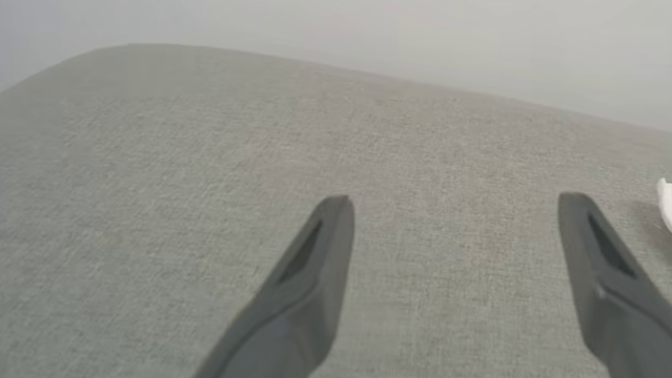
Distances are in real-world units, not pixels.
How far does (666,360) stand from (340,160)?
25.9 cm

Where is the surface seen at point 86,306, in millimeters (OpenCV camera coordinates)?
(-99, 46, 243)

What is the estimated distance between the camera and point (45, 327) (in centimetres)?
23.7

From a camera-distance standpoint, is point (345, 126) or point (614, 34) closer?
point (345, 126)

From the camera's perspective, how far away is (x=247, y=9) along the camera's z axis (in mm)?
608

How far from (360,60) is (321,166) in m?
0.338

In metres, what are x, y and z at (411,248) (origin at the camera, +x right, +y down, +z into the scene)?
(0.037, 0.029, 0.258)

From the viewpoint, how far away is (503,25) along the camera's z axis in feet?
1.805

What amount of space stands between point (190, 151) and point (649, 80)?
1.696ft

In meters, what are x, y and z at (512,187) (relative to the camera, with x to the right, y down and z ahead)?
(0.102, 0.000, 0.294)

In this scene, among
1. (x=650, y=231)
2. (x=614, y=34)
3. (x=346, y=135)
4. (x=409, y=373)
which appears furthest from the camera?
(x=614, y=34)

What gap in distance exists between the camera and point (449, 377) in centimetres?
20.9

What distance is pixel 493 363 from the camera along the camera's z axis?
0.212 metres

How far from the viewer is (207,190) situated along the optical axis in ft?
0.967

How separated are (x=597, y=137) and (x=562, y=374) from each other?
20.3 cm

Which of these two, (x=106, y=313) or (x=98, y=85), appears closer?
(x=106, y=313)

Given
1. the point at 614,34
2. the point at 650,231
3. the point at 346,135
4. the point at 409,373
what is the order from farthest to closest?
the point at 614,34, the point at 346,135, the point at 650,231, the point at 409,373

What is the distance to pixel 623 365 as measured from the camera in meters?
0.069

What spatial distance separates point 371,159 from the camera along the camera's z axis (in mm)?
315

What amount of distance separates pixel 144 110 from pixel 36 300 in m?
0.151

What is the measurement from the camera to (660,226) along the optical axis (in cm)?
26.9

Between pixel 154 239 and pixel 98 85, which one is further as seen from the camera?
pixel 98 85

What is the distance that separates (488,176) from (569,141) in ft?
0.274
